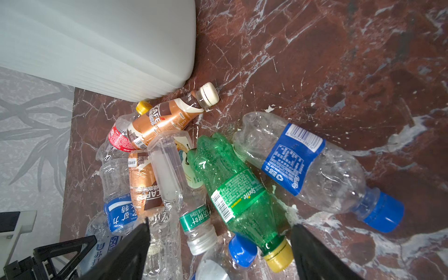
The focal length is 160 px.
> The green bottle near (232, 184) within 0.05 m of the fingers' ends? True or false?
False
